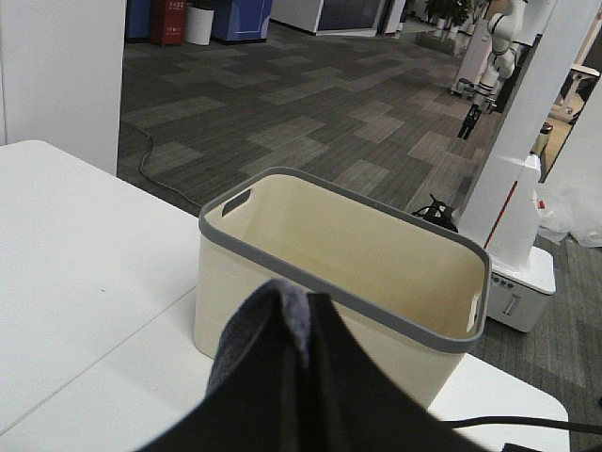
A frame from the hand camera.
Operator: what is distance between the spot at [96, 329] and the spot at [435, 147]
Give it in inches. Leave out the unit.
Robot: 147.2
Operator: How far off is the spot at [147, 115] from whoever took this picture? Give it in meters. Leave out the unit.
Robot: 3.276
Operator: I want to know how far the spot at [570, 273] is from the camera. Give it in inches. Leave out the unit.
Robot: 105.2
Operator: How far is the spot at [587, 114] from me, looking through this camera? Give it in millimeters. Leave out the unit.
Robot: 3303
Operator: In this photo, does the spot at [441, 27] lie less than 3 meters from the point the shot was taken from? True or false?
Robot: false
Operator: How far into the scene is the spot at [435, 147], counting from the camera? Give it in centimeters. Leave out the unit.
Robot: 402.4
